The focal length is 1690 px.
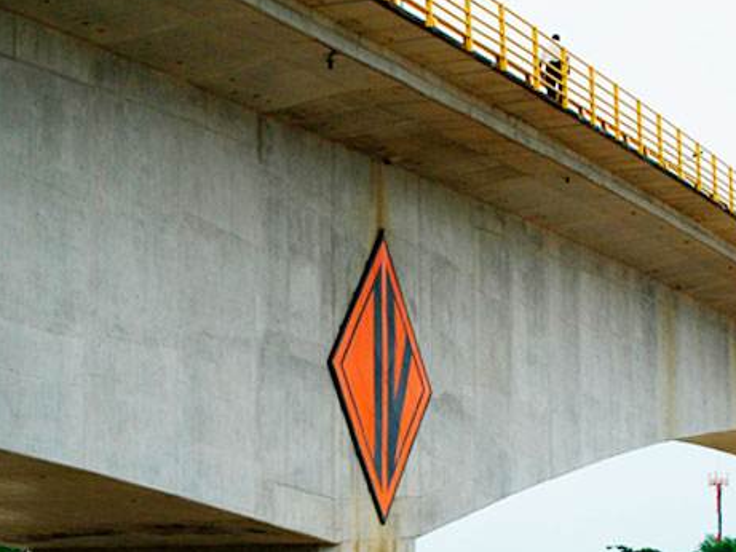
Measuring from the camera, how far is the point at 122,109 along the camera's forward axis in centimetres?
1888

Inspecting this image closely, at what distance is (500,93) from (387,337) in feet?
12.0

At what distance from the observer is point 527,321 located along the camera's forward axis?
27.9m

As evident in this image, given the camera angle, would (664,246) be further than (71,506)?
Yes

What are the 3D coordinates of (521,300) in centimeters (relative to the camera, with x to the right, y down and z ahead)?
(250, 41, 2772)

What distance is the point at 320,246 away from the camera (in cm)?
2223

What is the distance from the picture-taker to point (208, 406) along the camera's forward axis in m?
19.5

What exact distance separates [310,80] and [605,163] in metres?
7.65

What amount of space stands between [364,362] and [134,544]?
3.88 metres

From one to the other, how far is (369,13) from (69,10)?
3.73 metres

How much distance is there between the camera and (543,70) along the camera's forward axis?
24.6 metres

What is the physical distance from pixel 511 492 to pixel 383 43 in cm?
882

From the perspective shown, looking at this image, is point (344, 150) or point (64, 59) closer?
point (64, 59)

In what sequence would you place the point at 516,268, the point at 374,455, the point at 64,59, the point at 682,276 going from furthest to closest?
the point at 682,276, the point at 516,268, the point at 374,455, the point at 64,59

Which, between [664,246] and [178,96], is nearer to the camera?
[178,96]

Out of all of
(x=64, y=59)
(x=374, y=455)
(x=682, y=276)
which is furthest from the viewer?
(x=682, y=276)

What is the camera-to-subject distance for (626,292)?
32147mm

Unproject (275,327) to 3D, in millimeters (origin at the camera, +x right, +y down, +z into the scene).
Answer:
(-1150, 645, 21033)

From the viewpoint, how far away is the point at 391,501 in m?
22.9

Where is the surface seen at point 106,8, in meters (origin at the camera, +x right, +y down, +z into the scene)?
(-2.74, -2.79, 17.87)

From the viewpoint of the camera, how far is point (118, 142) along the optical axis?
18.7 metres

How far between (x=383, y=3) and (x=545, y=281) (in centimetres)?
1005

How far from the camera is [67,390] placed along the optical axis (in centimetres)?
1717
